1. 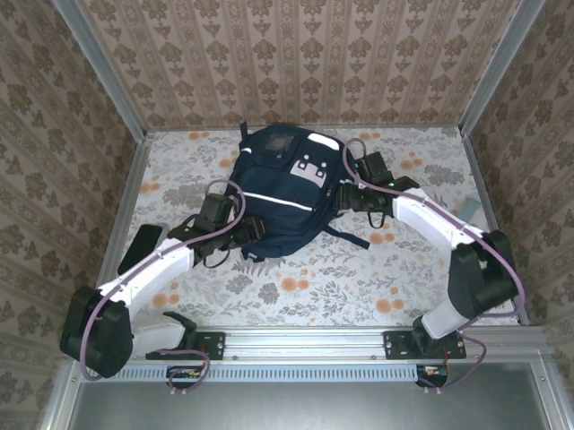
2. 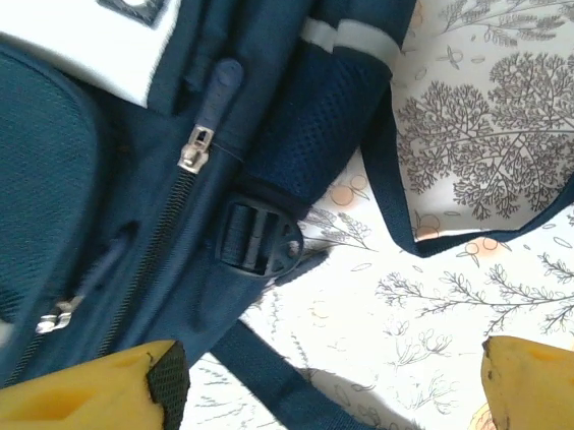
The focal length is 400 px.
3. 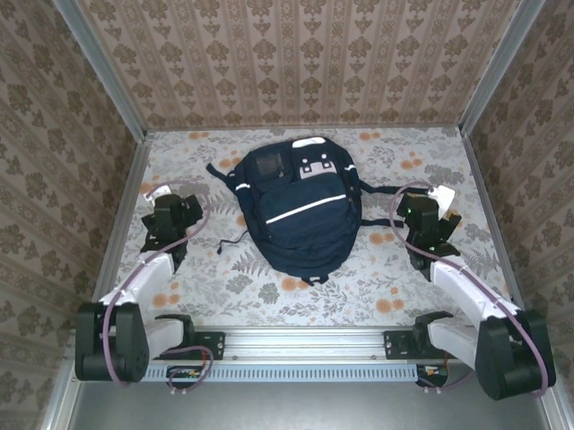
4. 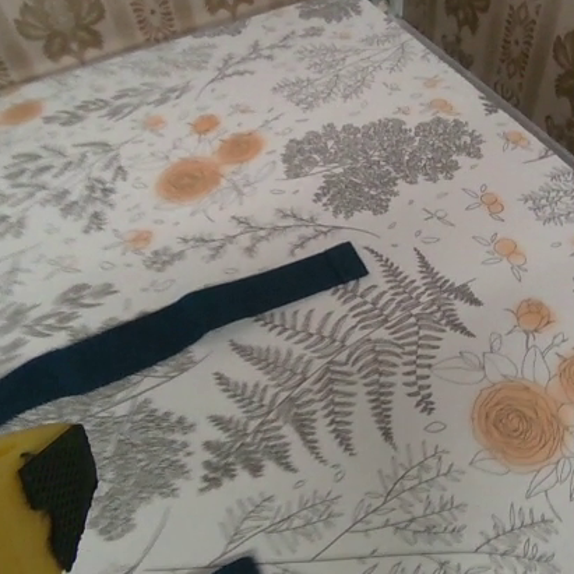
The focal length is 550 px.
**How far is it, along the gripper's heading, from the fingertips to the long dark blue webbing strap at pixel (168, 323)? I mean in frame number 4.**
~159 millimetres

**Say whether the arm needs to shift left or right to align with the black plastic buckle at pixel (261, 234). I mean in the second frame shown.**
left

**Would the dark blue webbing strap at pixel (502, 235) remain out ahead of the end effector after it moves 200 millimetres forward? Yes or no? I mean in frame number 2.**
no

